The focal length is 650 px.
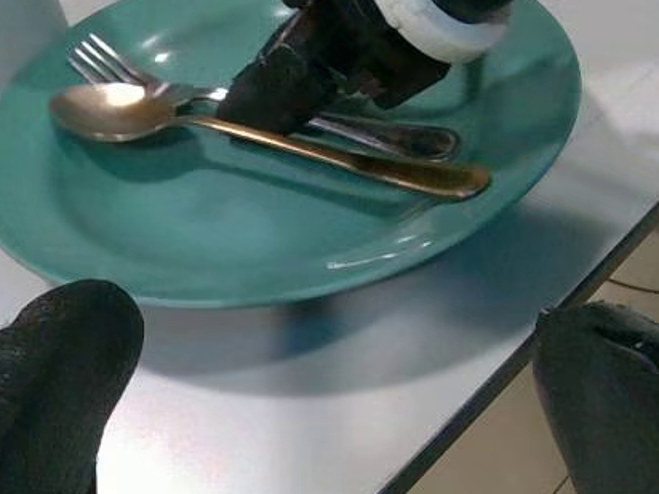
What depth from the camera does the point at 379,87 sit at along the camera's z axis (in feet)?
0.705

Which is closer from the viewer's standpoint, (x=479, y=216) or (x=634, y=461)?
(x=634, y=461)

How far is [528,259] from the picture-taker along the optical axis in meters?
0.211

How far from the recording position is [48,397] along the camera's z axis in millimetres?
67

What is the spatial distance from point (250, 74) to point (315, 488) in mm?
140

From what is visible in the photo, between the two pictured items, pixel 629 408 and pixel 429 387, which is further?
pixel 429 387

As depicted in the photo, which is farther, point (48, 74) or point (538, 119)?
point (48, 74)

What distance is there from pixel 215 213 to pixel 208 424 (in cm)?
8.4

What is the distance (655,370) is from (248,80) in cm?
18.3

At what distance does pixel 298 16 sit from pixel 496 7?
6.0cm

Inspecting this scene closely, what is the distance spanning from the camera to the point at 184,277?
0.200 meters

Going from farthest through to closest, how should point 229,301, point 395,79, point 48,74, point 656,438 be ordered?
point 48,74 → point 395,79 → point 229,301 → point 656,438

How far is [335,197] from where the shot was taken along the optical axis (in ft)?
0.768

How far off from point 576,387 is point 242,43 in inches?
10.17

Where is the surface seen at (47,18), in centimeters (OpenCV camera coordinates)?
(-12.9, -10.4, 29.1)

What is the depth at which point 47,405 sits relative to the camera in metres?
0.066

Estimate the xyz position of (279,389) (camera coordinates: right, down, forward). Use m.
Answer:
(-0.015, 0.042, 0.190)

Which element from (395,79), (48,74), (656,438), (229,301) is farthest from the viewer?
(48,74)

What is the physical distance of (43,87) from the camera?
276 mm

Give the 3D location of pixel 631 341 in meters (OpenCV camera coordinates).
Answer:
(0.037, 0.012, 0.083)

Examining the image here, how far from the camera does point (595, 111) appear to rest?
0.257m

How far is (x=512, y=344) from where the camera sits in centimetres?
19.2

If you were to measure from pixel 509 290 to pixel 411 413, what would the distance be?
2.02 inches
